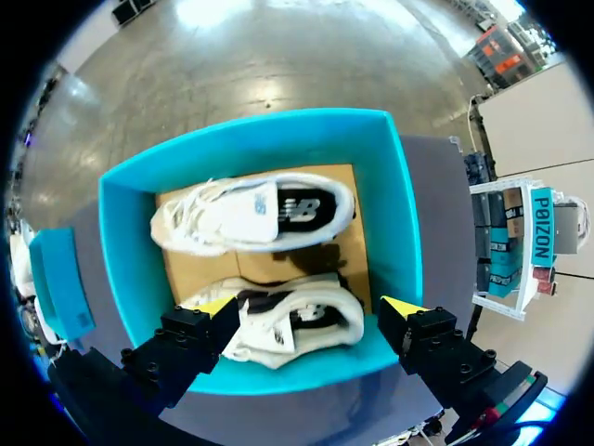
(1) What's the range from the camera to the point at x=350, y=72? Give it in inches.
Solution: 44.9 inches
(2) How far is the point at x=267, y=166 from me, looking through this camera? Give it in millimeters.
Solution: 274 millimeters
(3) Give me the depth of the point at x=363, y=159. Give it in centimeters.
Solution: 26.4 centimeters
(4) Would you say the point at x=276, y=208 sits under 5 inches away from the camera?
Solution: no
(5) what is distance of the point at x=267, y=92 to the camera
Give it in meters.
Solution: 1.065 meters
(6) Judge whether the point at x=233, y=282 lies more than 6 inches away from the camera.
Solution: yes
